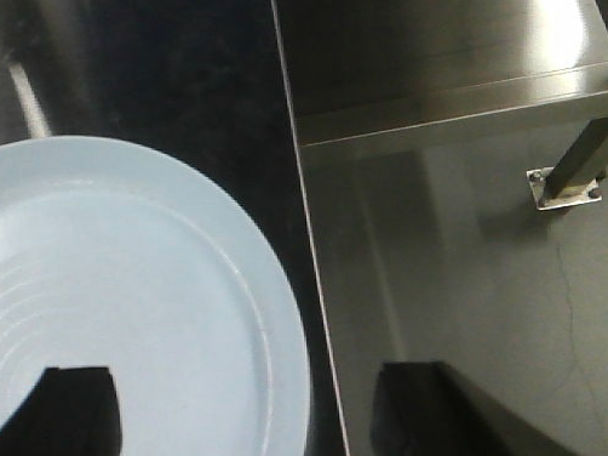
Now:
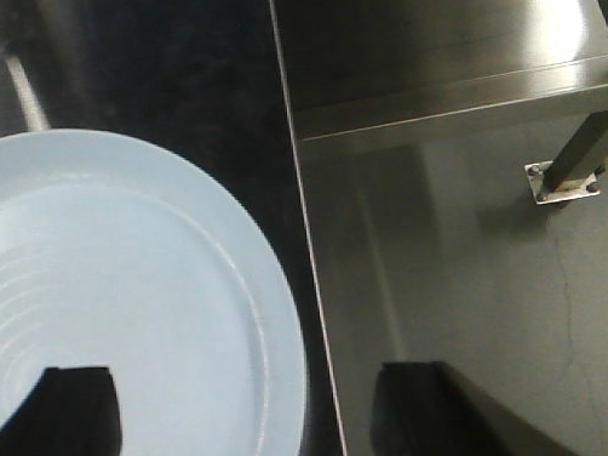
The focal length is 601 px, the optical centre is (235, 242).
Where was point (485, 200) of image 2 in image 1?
[486, 206]
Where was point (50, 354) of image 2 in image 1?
[54, 359]
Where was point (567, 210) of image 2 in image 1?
[569, 216]
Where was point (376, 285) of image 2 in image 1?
[377, 290]
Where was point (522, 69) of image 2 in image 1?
[524, 76]
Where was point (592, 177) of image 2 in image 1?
[594, 183]
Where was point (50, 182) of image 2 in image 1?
[54, 188]
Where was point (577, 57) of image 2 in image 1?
[578, 64]
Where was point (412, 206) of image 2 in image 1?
[413, 212]
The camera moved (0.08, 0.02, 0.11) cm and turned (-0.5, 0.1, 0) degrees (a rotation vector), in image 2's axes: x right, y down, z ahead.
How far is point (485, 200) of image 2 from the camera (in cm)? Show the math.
In image 1: (486, 206)
Lens distortion: small
Without the rotation = (486, 206) rotated by (0.5, -0.1, 0) degrees = (485, 201)
Disparity in y = 201 - 200 = 1 px, too small to triangulate
Depth ≈ 104.9 cm
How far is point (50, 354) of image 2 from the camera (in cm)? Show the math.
In image 1: (54, 359)
Lens distortion: small
Without the rotation = (54, 359) rotated by (0.5, -0.1, 0) degrees = (53, 354)
Disparity in x = 53 - 50 = 3 px, too small to triangulate
Depth ≈ 22.0 cm
